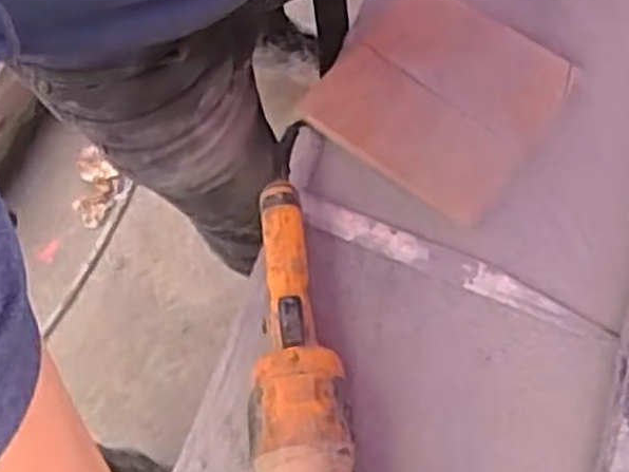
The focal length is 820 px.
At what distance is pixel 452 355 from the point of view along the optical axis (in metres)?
0.60

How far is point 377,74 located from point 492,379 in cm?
26.3

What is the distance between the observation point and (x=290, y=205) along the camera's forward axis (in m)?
0.61

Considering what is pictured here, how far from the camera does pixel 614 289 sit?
578 mm

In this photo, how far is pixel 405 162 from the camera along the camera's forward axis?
640mm

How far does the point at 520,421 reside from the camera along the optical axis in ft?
1.87

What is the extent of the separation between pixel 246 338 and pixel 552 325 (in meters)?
0.22

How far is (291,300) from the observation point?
1.867 ft

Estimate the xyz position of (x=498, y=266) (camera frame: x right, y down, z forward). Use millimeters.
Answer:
(140, 23, 605)

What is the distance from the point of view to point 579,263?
592mm

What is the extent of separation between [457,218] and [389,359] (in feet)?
0.39

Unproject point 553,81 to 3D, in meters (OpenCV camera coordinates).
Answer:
(0.199, -0.127, 0.646)

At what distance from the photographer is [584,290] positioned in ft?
1.91

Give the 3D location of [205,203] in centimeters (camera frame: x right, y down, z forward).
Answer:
(-10.1, -3.4, 81.1)

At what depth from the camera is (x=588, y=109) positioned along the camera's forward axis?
0.65 meters
